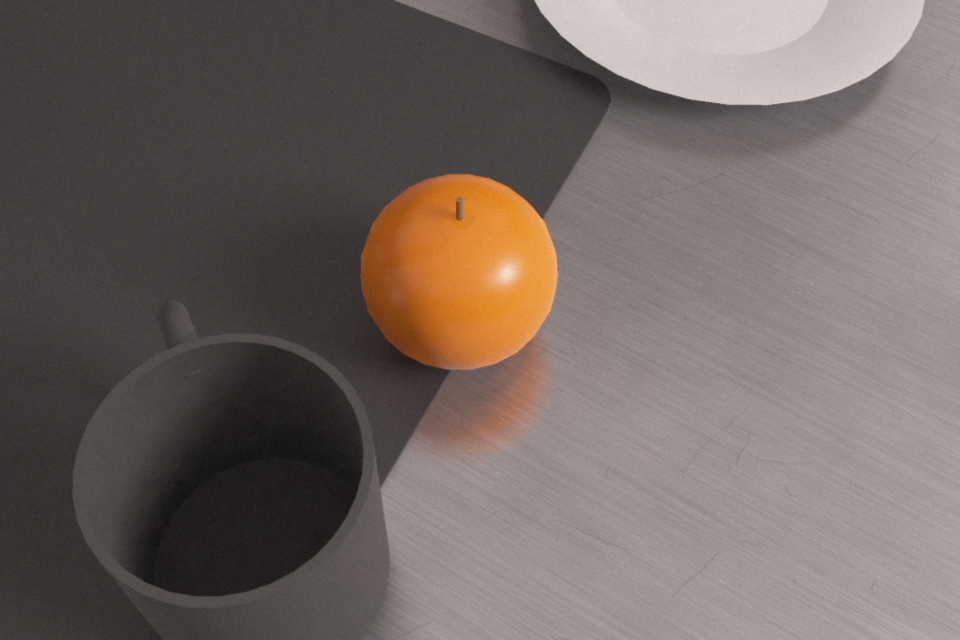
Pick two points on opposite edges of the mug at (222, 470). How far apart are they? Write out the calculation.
True span ≈ 8.5 cm
Opposite edges: (73, 470), (377, 470)
Apparent span = 377 - 73 = 304 px
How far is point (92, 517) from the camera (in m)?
0.30
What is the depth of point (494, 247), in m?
0.38
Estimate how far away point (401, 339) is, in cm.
39.0
